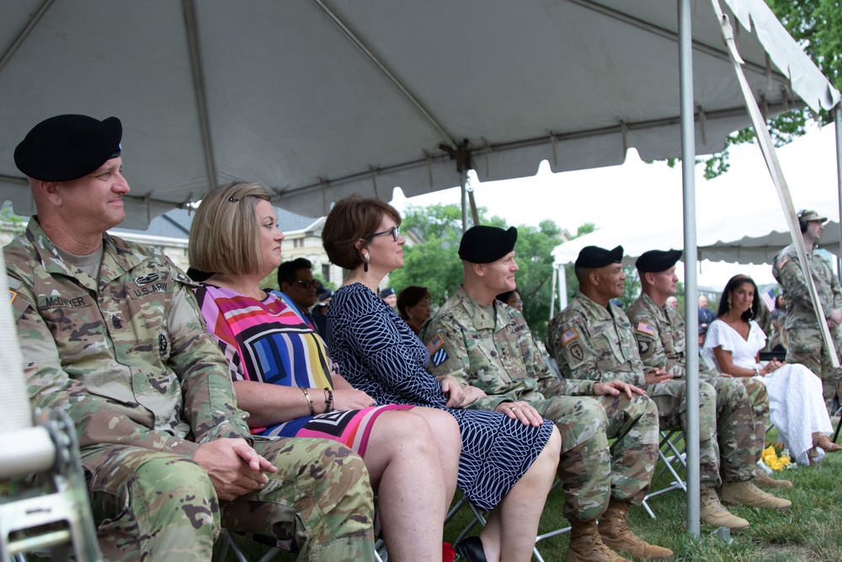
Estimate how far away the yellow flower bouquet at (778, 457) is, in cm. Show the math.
Opposite edges: (762, 464), (797, 464)
True span ≈ 25.0 cm
Apparent span = 797 − 762 = 35 px
Focal length ≈ 740 px
Distance = focal length × true span / apparent span = 740 × 25.0 / 35 = 528.6 cm
